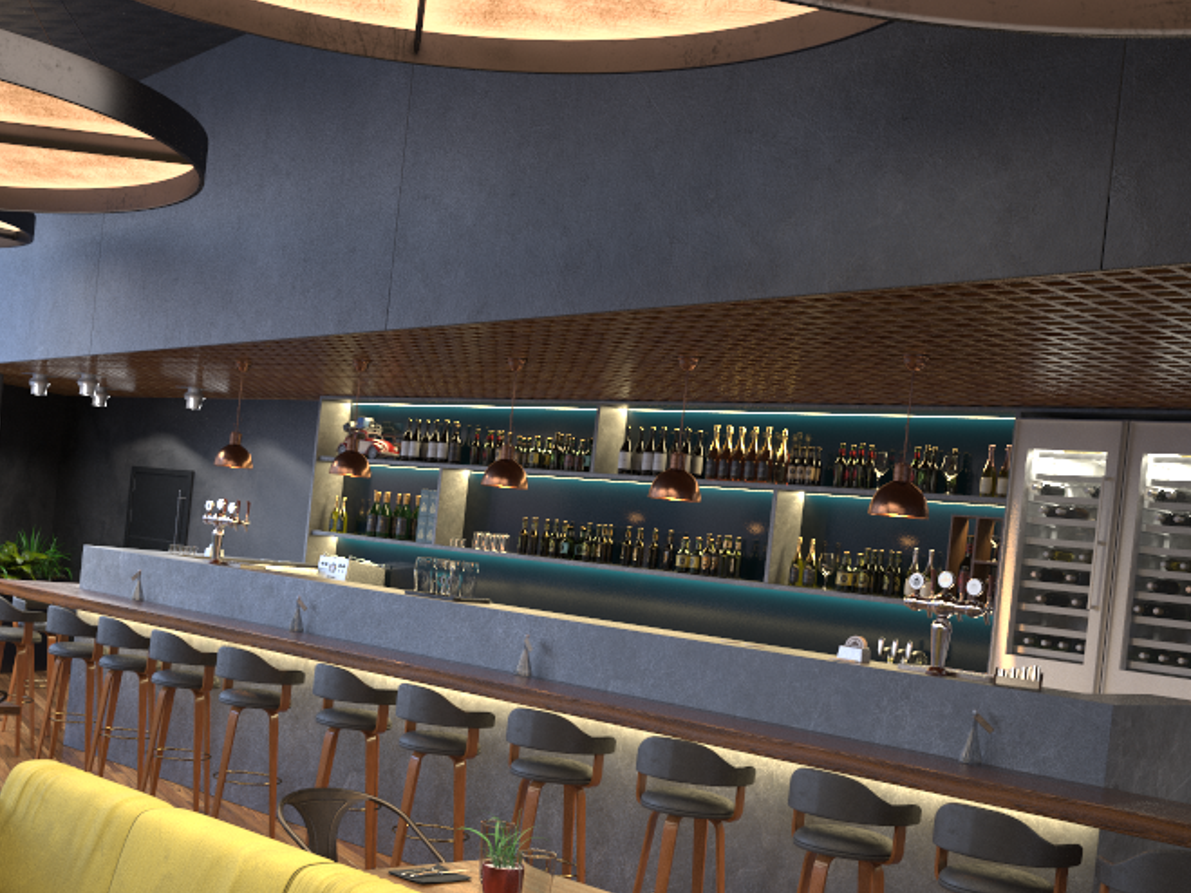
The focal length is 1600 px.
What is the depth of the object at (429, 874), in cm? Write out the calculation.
Edges: (394, 876), (467, 872)
Actual span: about 21.7 cm
Apparent span = sqrt((467 - 394)^2 + (876 - 872)^2) = 73 px
Depth = focal length * actual span / apparent span = 1600 * 21.7 / 73 = 475.6 cm
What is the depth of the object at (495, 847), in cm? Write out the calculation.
Edges: (497, 817), (497, 869)
Actual span: about 15.3 cm
Apparent span = 869 - 817 = 52 px
Depth = focal length * actual span / apparent span = 1600 * 15.3 / 52 = 470.8 cm
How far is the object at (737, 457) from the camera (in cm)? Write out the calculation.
Edges: (739, 426), (737, 481)
Actual span: about 32.6 cm
Apparent span = sqrt((739 - 737)^2 + (481 - 426)^2) = 55 px
Depth = focal length * actual span / apparent span = 1600 * 32.6 / 55 = 948.4 cm
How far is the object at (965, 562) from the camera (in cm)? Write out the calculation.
Edges: (970, 532), (960, 595)
Actual span: about 33.5 cm
Apparent span = sqrt((970 - 960)^2 + (595 - 532)^2) = 64 px
Depth = focal length * actual span / apparent span = 1600 * 33.5 / 64 = 837.5 cm
